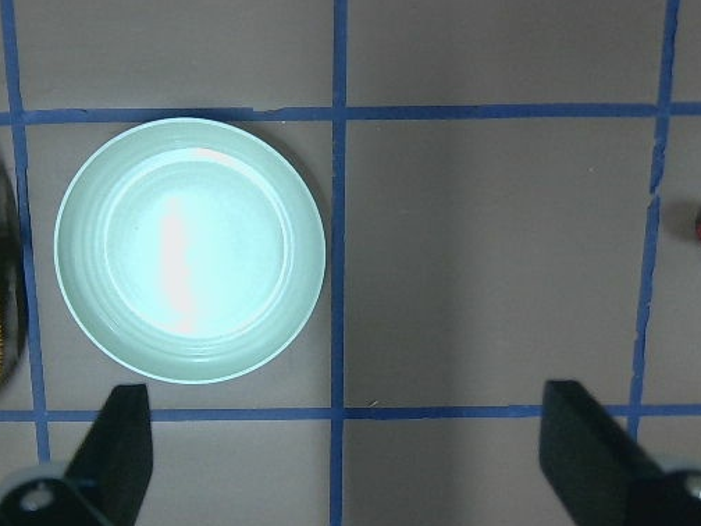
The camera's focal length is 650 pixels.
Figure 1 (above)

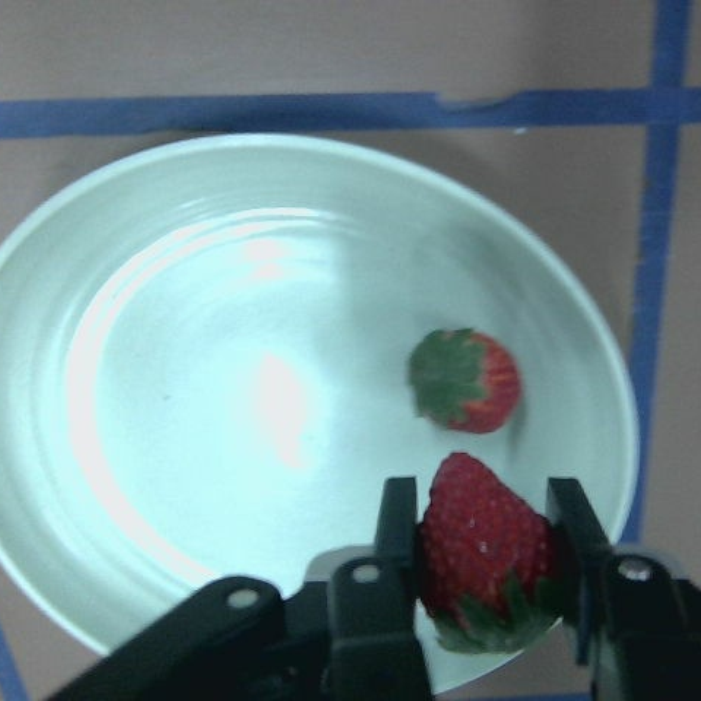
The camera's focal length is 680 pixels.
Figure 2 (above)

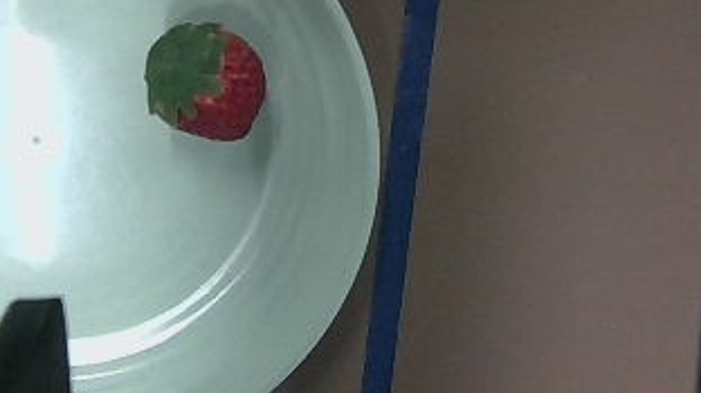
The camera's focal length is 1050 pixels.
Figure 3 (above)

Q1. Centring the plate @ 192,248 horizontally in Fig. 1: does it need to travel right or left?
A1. Right.

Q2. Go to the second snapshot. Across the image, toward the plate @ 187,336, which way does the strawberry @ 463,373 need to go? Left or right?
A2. Left.

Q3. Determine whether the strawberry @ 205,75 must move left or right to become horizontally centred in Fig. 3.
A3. Right.

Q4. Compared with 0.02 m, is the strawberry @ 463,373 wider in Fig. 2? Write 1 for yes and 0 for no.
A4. 1

